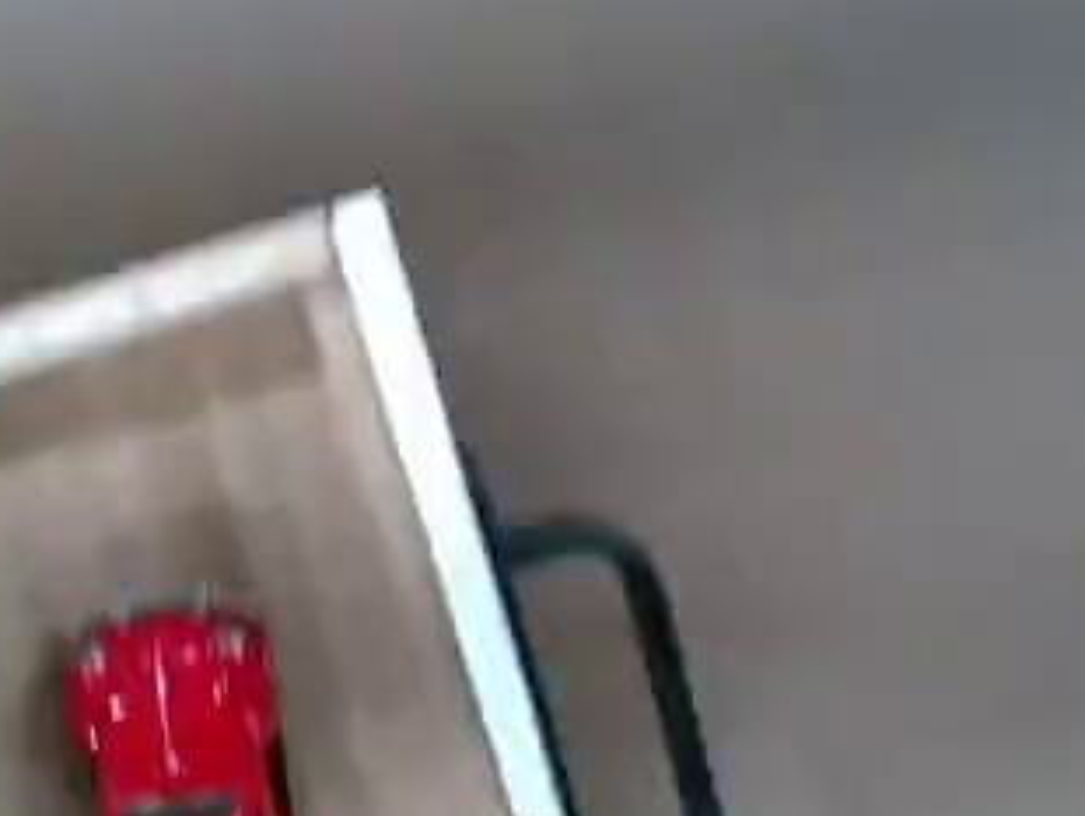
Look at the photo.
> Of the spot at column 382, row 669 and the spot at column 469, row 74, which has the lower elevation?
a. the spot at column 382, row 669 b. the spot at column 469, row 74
b. the spot at column 469, row 74
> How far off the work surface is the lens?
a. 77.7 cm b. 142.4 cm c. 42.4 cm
c. 42.4 cm
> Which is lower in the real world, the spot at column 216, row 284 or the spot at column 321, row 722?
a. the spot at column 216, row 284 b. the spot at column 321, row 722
b. the spot at column 321, row 722
